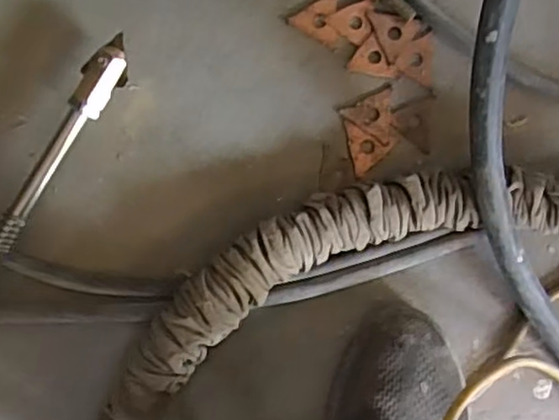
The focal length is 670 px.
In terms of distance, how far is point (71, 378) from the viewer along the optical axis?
48.4cm

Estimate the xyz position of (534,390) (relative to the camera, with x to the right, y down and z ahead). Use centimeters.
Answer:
(19.1, 13.5, 50.3)

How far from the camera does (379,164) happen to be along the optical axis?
483 mm

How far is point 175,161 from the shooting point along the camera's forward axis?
47.6cm

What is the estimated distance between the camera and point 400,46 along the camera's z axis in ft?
1.569

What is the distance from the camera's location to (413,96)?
0.484m

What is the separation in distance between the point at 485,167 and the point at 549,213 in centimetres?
6.4

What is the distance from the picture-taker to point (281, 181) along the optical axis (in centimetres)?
48.2

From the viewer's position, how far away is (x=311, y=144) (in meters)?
0.481

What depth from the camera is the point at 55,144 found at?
44.2 centimetres

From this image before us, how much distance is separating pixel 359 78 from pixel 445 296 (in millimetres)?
173

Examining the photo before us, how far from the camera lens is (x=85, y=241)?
0.470m

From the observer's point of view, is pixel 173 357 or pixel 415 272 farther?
pixel 415 272

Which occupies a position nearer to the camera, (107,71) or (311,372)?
(107,71)

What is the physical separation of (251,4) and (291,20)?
0.030 meters

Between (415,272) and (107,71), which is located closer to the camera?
(107,71)

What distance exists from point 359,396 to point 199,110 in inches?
8.94

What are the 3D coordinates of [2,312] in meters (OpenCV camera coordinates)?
(-0.189, 0.070, 0.463)

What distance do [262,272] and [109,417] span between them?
14.1cm

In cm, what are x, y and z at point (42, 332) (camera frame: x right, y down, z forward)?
(-16.6, 8.5, 47.5)

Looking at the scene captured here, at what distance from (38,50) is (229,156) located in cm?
15.3
